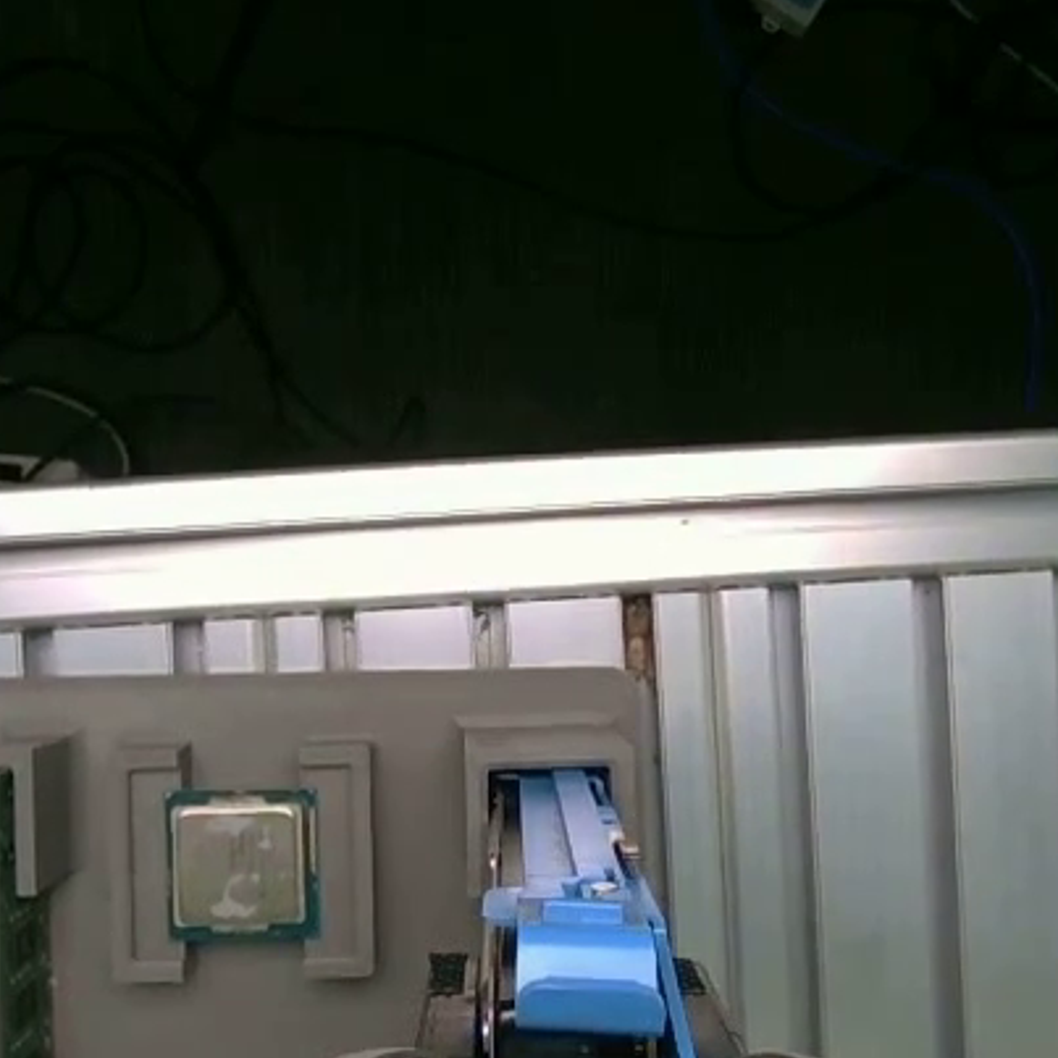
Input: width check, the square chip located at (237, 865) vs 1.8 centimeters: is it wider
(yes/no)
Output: Yes.
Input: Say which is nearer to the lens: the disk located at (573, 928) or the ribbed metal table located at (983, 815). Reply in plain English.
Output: Pretty sure it's the disk.
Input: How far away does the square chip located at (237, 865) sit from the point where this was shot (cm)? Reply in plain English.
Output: Looks like 25.8 centimeters.
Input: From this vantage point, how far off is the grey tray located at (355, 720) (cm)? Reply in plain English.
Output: I'd say 27.1 centimeters.
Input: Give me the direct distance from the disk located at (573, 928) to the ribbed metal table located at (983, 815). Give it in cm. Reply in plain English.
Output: Just about 19.3 centimeters.
